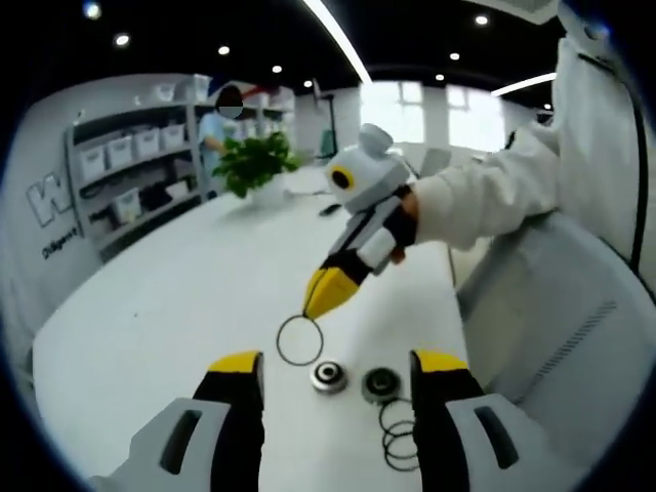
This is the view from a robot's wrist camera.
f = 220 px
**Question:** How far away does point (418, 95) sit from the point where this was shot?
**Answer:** About 375.4 cm

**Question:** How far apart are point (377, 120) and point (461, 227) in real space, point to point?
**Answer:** About 511.5 cm

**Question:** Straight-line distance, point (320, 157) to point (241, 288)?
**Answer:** About 186.2 cm

